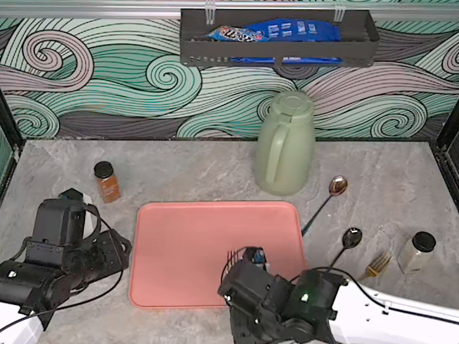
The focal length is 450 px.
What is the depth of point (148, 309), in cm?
92.1
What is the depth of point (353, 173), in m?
1.174
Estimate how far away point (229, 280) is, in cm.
60.6
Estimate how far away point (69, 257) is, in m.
0.615
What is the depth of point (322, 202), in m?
1.108
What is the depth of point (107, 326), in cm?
90.3
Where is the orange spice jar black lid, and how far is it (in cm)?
(104, 169), 104.0 cm
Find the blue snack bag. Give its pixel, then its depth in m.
(274, 30), 0.943 m
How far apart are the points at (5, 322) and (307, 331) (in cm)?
34.0
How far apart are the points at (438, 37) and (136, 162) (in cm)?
79.3
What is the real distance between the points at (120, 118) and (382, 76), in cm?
68.8
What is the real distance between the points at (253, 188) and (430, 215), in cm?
42.7
